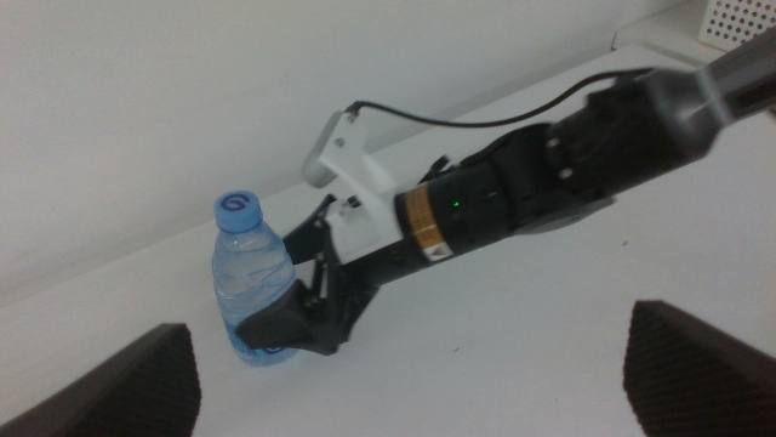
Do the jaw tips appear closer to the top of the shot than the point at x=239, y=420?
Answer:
Yes.
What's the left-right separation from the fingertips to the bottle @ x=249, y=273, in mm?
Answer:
Estimate: 109 mm to the left.
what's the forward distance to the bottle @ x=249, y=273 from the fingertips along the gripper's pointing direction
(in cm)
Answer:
Something like 27.4 cm.
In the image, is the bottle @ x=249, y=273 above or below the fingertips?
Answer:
The bottle @ x=249, y=273 appears above the fingertips in the image.
